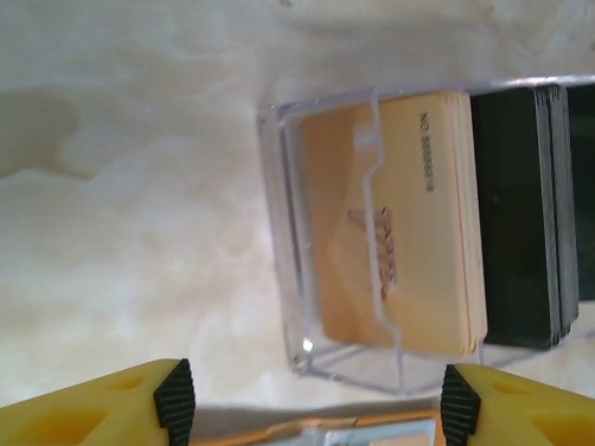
Input: In the left-right direction, how far is the credit cards at pixel (518,216) from the fingers? Reply in plain English.
Output: Seen from the wrist camera, the credit cards at pixel (518,216) are offset from the fingertips by 67 mm to the right.
Input: Determine if the end effector, advanced 100 mm along its pointing direction, would still be short of the credit cards at pixel (518,216). (Y/N)
Output: N.
Input: Please tell me how far I should go up or down in the end effector's frame to center on the credit cards at pixel (518,216). Reply in plain English.
Output: Measured in the wrist cam image, the credit cards at pixel (518,216)'s vertical distance from the end effector's aim line is 3 mm up.
